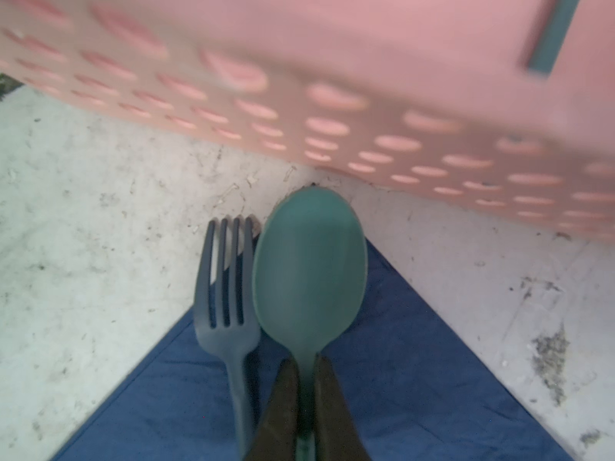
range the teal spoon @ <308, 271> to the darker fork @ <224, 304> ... 32 millimeters.
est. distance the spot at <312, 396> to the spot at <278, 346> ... 22 millimeters.
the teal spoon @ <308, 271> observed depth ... 88 millimeters.
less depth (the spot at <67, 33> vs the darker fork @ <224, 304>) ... The spot at <67, 33>.
